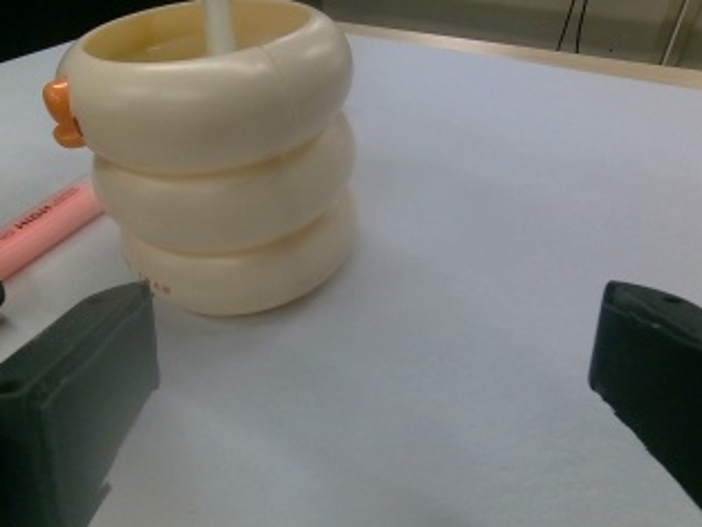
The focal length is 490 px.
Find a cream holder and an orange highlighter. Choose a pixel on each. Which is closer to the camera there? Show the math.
Cream holder: at (216, 133), depth ≈ 14.0 cm
Orange highlighter: at (70, 207), depth ≈ 24.2 cm
Compare the depths: 14.0 < 24.2
Closer to the camera: cream holder
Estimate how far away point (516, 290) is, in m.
0.20
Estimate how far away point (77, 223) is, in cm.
24.2
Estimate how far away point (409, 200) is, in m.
0.25
